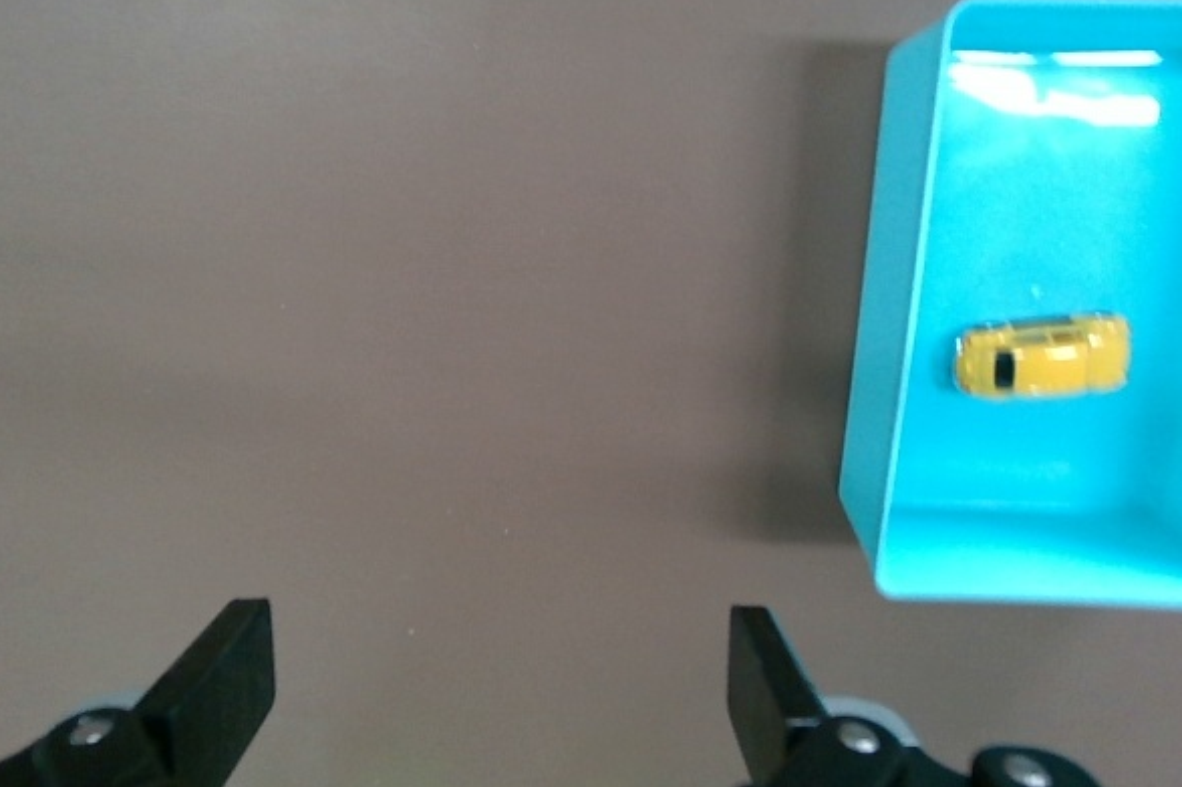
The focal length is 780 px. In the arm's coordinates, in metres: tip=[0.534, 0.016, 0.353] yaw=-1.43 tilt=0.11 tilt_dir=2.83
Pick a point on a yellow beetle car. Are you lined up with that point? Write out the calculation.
Yellow beetle car: pixel (1070, 355)
Where the gripper would land: (562, 314)
Gap right in the image: about 0.309 m
Gap up in the image: about -0.021 m
Image right, in the arm's axes = (cos(yaw), sin(yaw)) = (cos(-1.43), sin(-1.43)) = (0.140, -0.990)
Image up, in the arm's axes = (-sin(yaw), cos(yaw)) = (0.990, 0.140)
Move = gap right * image right + gap up * image up = 0.309 * (0.140, -0.990) + (-0.021) * (0.990, 0.140) = (0.022, -0.309) m
Target = tip + move = (0.534, 0.016) + (0.022, -0.309) = (0.556, -0.293) m
Distance to move = sqrt(0.022^2 + (-0.309)^2) = 0.310 m
Lined up (within 0.02 m)? 0.310 >= 0.02, so no
